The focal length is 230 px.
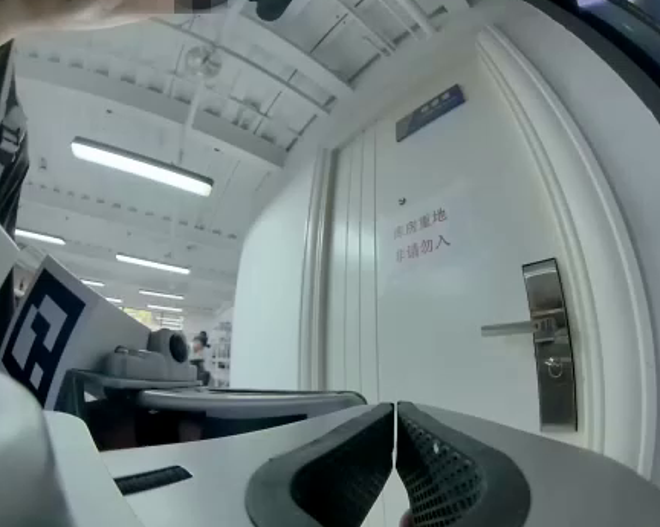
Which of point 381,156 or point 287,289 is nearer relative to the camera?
point 381,156

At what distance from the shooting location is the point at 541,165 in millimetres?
351

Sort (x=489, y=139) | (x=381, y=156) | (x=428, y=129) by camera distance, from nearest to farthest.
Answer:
(x=489, y=139), (x=428, y=129), (x=381, y=156)

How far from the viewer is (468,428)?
0.062 metres

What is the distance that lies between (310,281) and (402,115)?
787mm

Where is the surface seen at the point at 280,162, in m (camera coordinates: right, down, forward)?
(-0.411, -0.798, 1.833)

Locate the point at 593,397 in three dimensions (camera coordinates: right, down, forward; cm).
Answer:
(39.9, 20.4, 17.1)

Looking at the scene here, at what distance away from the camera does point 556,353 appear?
0.257m

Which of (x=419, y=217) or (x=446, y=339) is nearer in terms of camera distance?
(x=446, y=339)

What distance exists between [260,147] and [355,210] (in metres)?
1.300

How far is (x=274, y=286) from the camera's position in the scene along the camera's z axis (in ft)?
4.025

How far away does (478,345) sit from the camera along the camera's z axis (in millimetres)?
393

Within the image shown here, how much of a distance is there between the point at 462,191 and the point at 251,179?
1.858 meters

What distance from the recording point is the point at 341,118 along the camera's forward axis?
1.306m

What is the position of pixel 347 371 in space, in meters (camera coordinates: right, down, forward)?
(0.045, 0.341, 0.681)

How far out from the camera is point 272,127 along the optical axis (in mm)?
1729

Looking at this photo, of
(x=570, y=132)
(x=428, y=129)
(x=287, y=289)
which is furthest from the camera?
(x=287, y=289)

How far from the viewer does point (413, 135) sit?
768 mm

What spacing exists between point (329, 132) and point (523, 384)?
5.017 ft

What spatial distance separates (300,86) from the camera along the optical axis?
1443 millimetres

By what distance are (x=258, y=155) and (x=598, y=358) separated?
2.090 m

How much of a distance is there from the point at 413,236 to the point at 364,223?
237 millimetres
